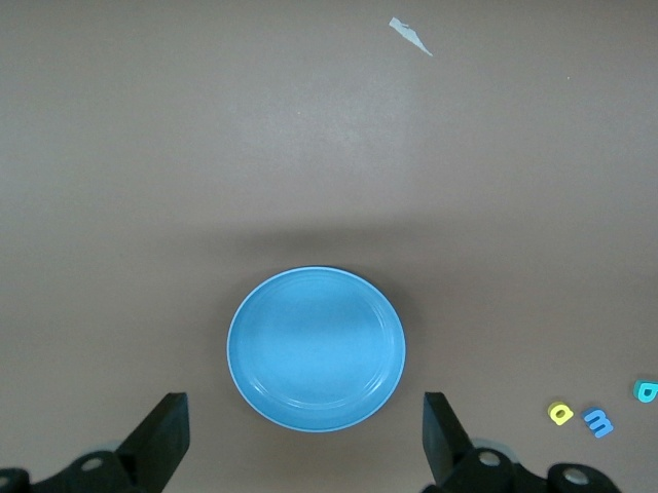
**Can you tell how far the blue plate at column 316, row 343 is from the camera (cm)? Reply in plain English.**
The distance from the camera to the blue plate at column 316, row 343 is 45.8 cm.

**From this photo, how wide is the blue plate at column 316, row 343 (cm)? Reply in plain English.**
The breadth of the blue plate at column 316, row 343 is about 19.6 cm.

